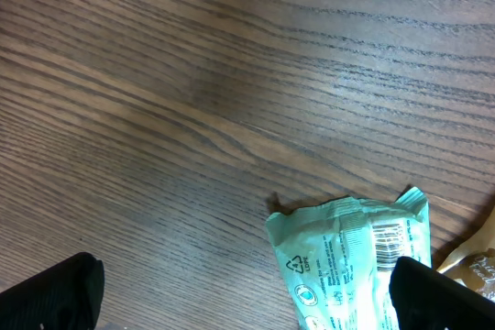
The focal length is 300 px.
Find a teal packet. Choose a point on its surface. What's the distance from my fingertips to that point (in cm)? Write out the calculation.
Where the fingertips would meet: pixel (237, 271), depth ≈ 9.5 cm
Teal packet: pixel (341, 241), depth ≈ 14.6 cm
Ahead = object depth - fingertip depth = 14.6 - 9.5 = 5.1 cm
Right of the fingertips ≈ 5.0 cm
Down from the fingertips ≈ 0.4 cm
Straight-line distance = √(ahead² + right² + down²) = √(5.1² + 5.0² + 0.4²) = 7.2 cm
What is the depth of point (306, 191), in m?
0.162
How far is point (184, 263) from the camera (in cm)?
18.5
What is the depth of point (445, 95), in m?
0.141
